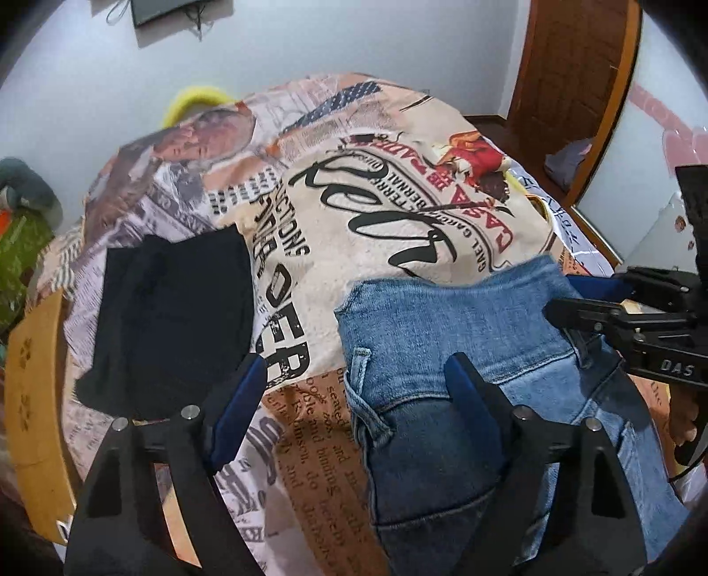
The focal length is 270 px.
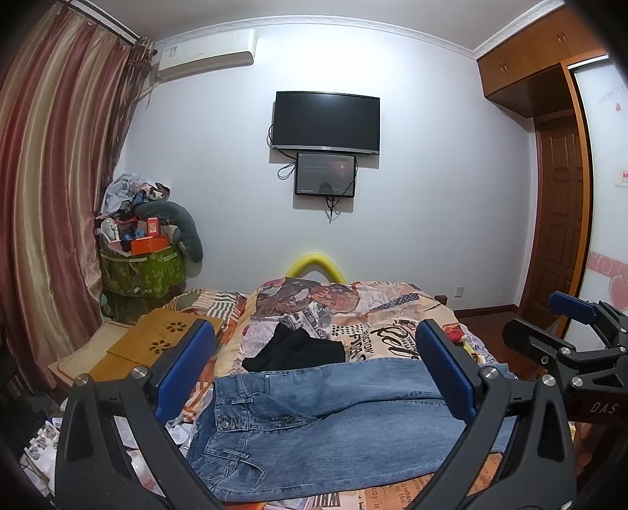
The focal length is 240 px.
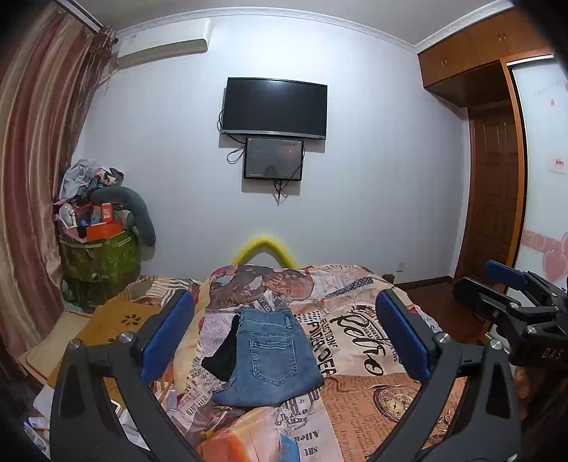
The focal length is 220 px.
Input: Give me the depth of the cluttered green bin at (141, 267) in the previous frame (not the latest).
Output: The cluttered green bin at (141, 267) in the previous frame (not the latest) sits about 123.8 cm away.
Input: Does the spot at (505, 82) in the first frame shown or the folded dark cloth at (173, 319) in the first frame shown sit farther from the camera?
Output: My answer is the spot at (505, 82) in the first frame shown.
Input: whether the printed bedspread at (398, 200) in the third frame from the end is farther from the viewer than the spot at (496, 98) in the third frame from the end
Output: No.
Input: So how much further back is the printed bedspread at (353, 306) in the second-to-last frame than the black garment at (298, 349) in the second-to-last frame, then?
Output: Roughly 20.8 cm farther from the camera.
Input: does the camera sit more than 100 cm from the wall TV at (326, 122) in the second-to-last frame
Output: Yes.
